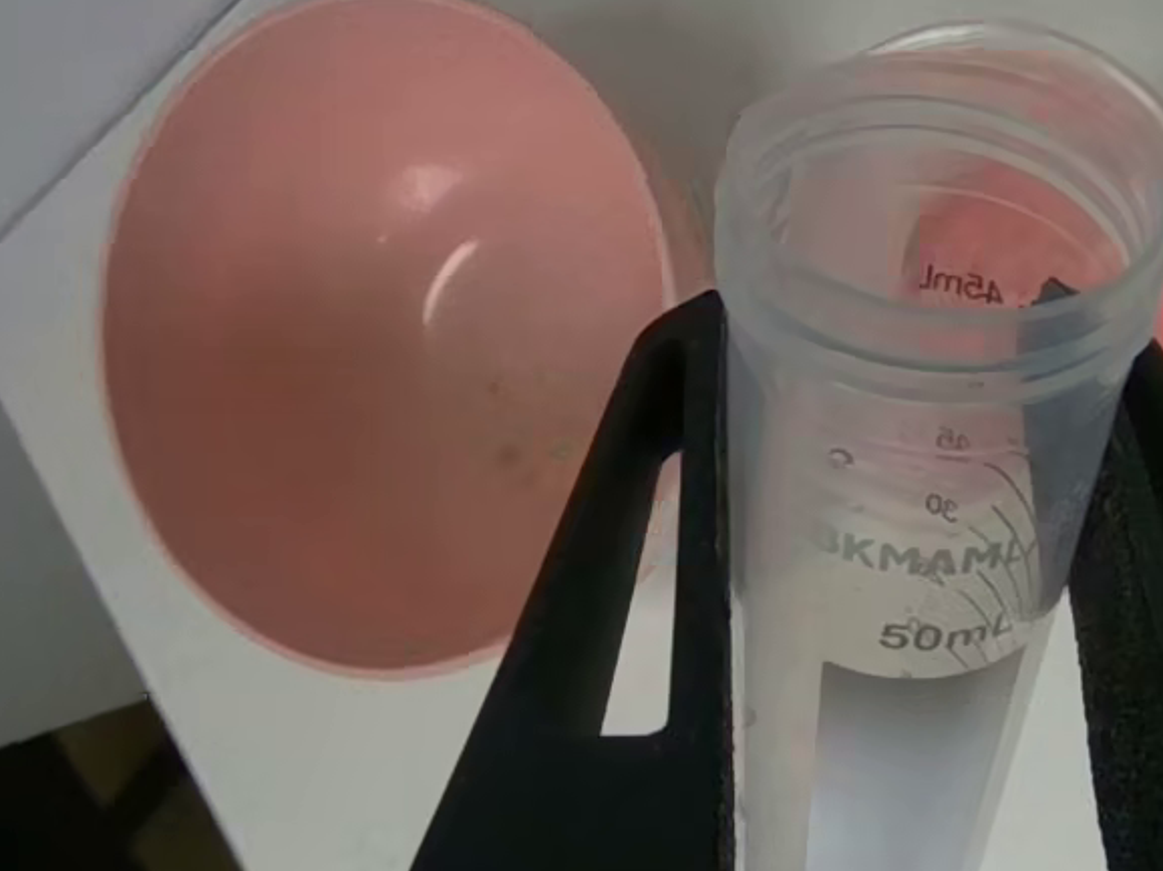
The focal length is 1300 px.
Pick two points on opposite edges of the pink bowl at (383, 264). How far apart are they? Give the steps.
Actual span ≈ 15.0 cm
Opposite edges: (221, 608), (504, 19)
Span in the image = √((504 − 221)² + (608 − 19)²) = 653 px
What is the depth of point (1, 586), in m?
0.629
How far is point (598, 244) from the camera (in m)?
0.331
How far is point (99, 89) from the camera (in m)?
0.381
